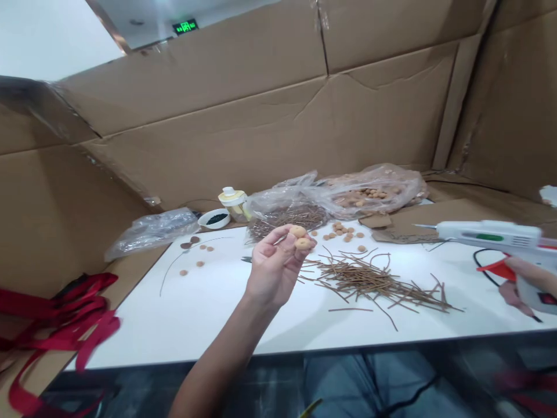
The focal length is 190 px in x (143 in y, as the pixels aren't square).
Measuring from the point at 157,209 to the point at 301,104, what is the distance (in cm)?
73.6

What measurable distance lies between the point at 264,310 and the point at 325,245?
29.7 centimetres

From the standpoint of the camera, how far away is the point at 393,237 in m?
0.433

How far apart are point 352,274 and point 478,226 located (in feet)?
0.797

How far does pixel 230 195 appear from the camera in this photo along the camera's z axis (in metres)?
0.612

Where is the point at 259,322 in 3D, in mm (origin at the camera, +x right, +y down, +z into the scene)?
(-21, 172, 217)

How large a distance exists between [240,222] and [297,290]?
38.7cm

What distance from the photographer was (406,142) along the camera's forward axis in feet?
1.979

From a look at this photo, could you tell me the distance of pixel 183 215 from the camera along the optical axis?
742 millimetres

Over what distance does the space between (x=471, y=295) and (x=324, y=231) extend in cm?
31.1

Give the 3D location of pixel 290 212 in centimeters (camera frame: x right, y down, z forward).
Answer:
(3.6, 1.2, 53.6)

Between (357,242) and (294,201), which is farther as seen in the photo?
(294,201)

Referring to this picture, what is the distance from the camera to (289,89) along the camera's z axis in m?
0.491

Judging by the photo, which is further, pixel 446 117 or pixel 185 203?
pixel 185 203

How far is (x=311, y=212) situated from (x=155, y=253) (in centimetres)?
54.6

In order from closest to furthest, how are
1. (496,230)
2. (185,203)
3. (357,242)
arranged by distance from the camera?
(496,230)
(357,242)
(185,203)

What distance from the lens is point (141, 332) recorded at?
398 millimetres

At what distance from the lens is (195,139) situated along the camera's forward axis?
0.679 m

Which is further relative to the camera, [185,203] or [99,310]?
[185,203]

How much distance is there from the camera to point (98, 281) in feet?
1.840

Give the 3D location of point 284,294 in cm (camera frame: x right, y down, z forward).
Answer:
(0.7, 13.0, 21.5)

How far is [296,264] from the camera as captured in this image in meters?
0.227

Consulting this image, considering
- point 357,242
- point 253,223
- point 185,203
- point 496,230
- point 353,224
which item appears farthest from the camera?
point 185,203
